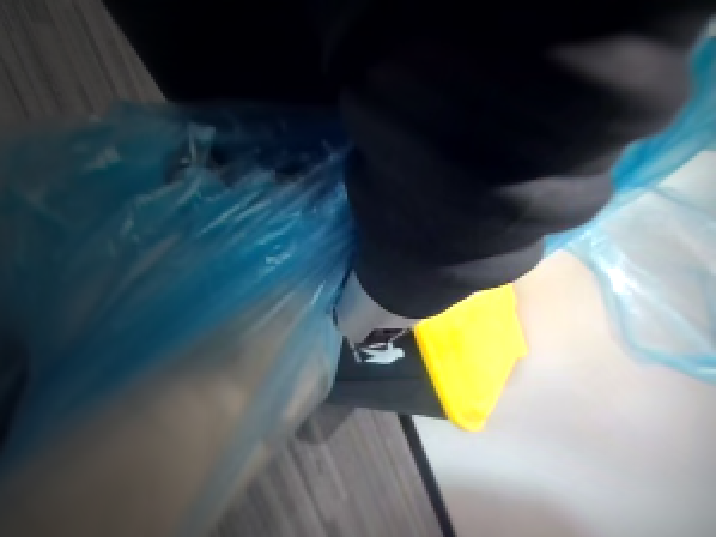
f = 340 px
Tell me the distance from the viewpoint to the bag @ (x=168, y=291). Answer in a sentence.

I'd estimate 4.7 inches.

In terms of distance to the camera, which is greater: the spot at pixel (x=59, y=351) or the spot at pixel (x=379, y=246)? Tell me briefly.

The spot at pixel (x=59, y=351).

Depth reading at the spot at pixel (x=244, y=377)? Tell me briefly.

5.9 inches from the camera.

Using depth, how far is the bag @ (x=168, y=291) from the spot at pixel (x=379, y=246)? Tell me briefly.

About 3.4 inches apart.

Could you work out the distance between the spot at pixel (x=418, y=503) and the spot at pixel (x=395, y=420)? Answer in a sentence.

That's roughly 10.6 inches.

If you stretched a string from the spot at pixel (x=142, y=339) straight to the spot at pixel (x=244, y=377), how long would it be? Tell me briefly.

Around 1.7 inches.

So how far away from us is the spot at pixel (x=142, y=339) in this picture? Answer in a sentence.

I'd say 5.1 inches.

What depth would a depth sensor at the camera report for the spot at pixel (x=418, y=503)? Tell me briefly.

Close to 40.5 inches.

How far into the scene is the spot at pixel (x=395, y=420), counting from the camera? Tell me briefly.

Somewhere near 40.2 inches.

